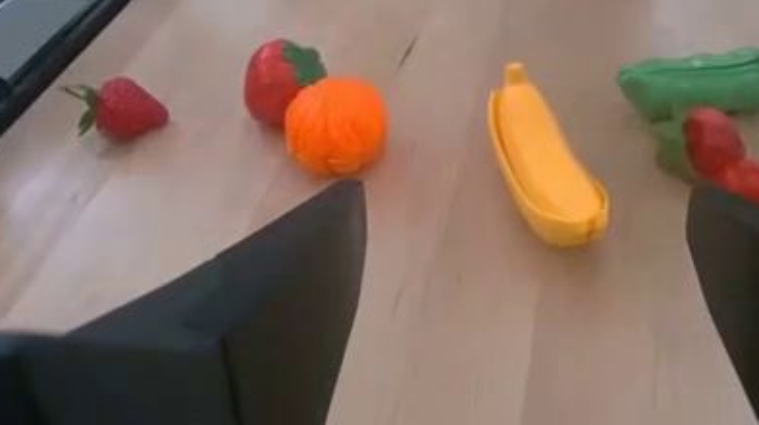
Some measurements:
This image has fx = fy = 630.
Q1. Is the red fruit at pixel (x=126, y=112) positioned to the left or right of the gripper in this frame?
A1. Left.

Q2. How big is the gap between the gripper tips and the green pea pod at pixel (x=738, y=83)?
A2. Approx. 0.240m.

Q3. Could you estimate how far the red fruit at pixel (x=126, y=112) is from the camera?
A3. Approx. 0.350m.

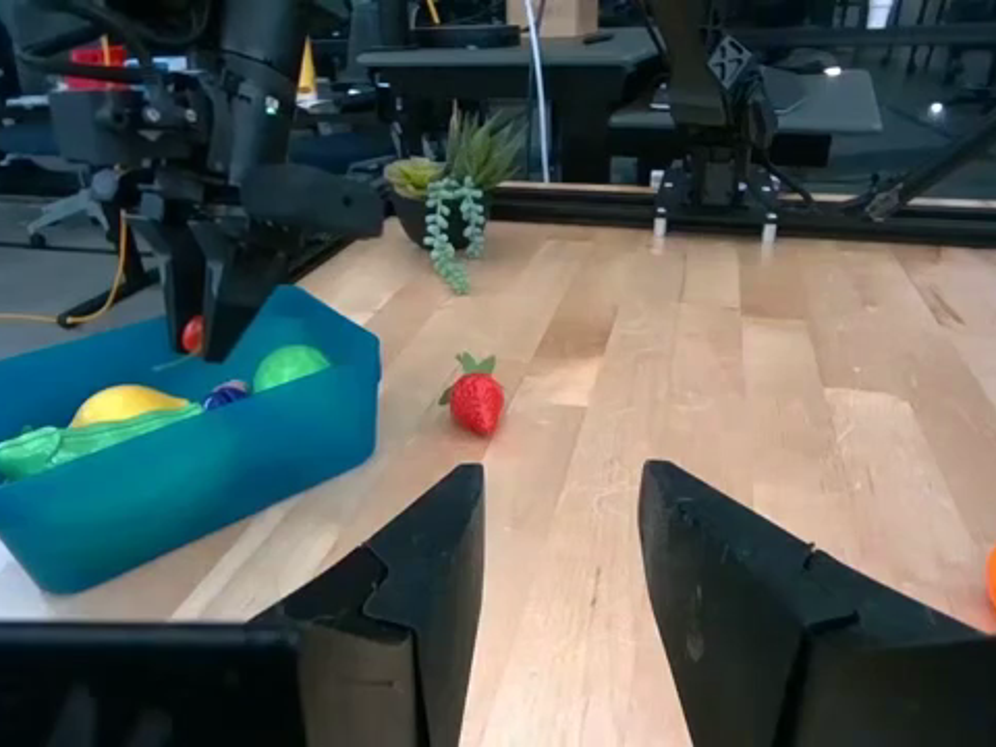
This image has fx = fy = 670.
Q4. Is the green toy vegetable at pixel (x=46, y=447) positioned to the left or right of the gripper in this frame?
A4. Left.

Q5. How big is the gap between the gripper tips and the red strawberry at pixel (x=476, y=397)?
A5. Approx. 0.270m.

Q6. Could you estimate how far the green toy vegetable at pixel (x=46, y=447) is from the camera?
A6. Approx. 0.293m.

